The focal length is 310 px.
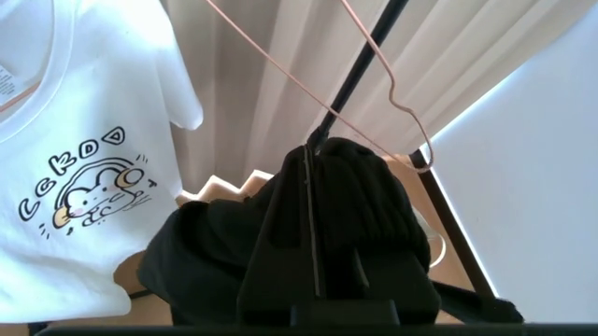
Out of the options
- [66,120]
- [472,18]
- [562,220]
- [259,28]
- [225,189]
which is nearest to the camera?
[66,120]

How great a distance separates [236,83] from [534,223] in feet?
3.887

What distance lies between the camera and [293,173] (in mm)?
117

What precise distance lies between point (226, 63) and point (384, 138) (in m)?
0.894

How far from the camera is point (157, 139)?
0.599m

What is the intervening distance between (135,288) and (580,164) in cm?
158.3

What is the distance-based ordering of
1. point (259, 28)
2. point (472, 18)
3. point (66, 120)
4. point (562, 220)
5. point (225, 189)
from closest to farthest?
point (66, 120) → point (259, 28) → point (472, 18) → point (562, 220) → point (225, 189)

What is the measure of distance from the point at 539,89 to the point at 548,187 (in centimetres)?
35.8

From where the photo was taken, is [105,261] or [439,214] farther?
[439,214]

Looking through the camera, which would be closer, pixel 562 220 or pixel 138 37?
pixel 138 37

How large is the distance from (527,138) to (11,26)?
4.670 feet

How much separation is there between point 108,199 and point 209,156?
0.563 metres

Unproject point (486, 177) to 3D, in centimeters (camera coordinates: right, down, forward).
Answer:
(79.7, 3.5, 131.1)

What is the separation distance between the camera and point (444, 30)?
83.2cm

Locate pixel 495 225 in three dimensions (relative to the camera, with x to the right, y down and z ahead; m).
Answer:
(0.819, 0.236, 1.283)

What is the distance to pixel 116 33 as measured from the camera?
1.268ft

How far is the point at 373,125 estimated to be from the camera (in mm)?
1261

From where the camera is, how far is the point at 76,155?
0.419 meters

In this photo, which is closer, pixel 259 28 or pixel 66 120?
pixel 66 120

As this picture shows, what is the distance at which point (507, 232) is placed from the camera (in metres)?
1.239

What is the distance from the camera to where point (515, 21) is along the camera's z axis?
0.875m

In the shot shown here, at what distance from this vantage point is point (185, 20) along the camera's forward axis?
0.570m

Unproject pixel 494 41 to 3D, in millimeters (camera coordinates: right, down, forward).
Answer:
(598, -398, 938)
